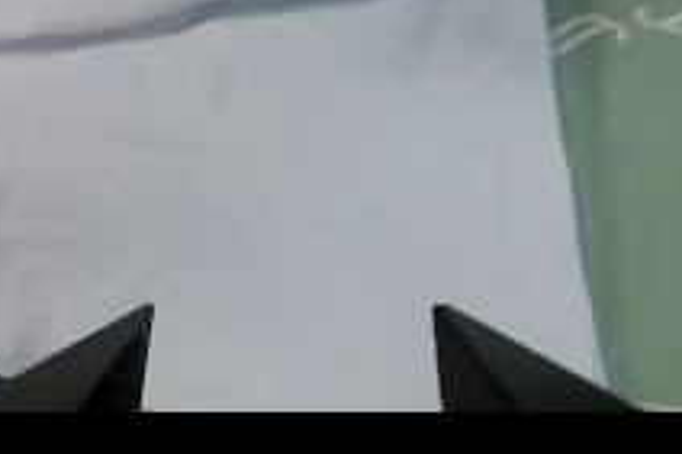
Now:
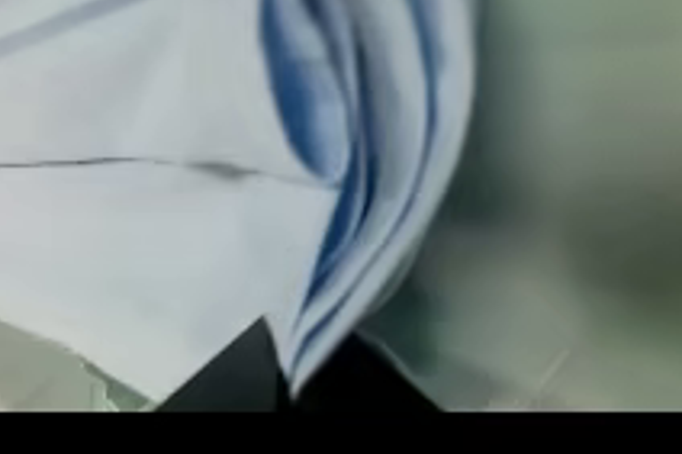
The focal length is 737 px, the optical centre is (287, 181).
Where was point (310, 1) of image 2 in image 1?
out of view
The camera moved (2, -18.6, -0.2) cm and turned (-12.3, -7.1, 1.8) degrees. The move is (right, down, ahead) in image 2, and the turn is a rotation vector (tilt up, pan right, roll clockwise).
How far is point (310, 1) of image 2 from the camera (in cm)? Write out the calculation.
In image 1: out of view, so can't triangulate
Estimated depth ≈ 15.0 cm
